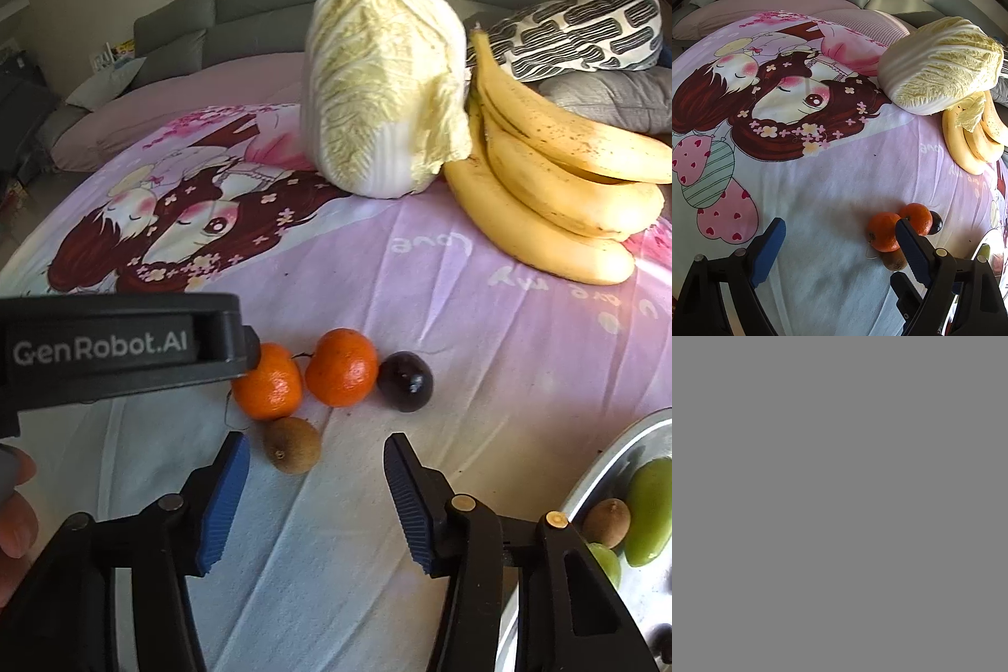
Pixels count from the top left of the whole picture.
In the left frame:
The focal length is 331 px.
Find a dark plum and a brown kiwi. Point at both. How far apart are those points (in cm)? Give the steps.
Dark plum: pixel (405, 380), depth ≈ 14.2 cm
Brown kiwi: pixel (291, 444), depth ≈ 13.7 cm
Difference across the image ≈ 5.6 cm
Depth difference = 14.2 − 13.7 = 0.5 cm
Total distance = √(difference across the image² + depth difference²) = √(5.6² + 0.5²) = 5.6 cm
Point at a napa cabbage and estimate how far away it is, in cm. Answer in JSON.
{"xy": [382, 86], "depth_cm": 13.3}
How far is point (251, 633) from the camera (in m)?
0.11
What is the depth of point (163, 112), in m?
0.62
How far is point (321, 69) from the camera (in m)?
0.14
